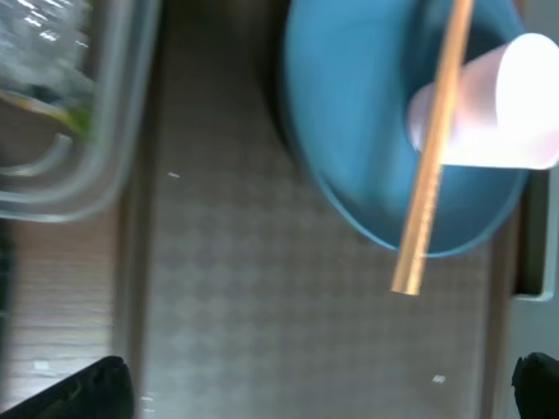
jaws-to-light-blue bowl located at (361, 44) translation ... 2.7 centimetres to the right / 6.2 centimetres up / 23.0 centimetres forward
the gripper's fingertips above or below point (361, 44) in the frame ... below
